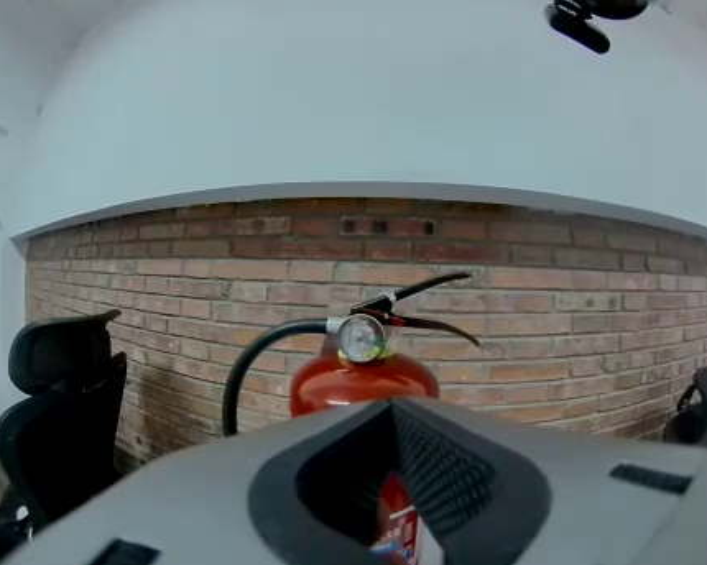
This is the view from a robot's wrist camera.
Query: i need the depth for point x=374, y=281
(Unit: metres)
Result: 0.590
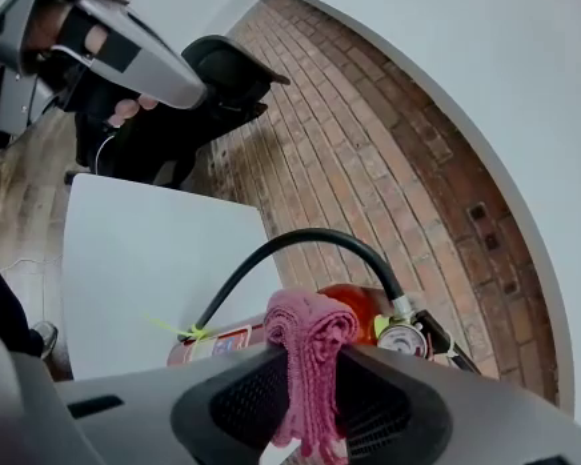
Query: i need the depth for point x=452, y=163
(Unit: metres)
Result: 0.407
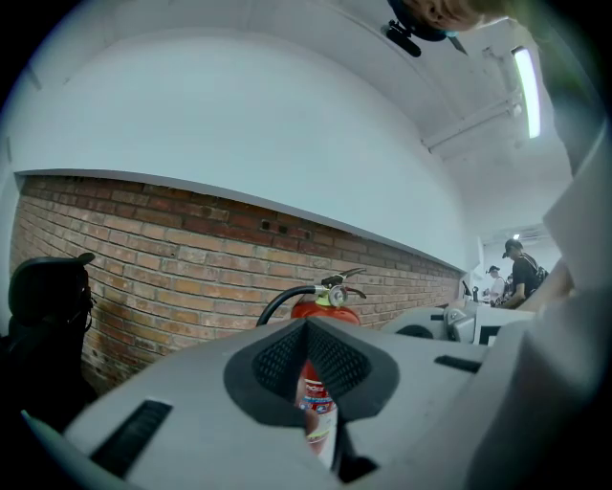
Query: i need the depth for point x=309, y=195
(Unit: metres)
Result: 0.520
